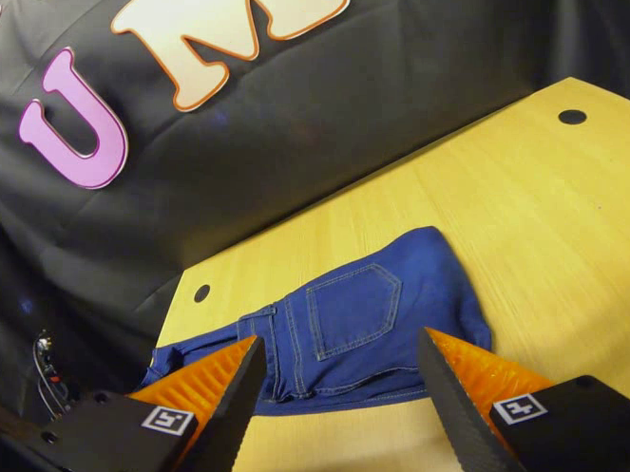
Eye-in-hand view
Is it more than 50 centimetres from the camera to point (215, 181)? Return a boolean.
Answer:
True
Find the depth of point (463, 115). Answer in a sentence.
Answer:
As far as I can tell, point (463, 115) is 51.8 centimetres from the camera.
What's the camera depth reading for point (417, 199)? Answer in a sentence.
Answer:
From the viewpoint of this photo, point (417, 199) is 49.2 centimetres away.
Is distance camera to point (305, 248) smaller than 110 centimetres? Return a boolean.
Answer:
True
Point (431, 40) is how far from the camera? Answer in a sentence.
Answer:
In this image, the depth of point (431, 40) is roughly 40.9 centimetres.
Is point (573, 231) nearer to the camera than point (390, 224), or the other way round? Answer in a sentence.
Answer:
Of the two, point (390, 224) and point (573, 231), the one nearest the camera is point (573, 231).
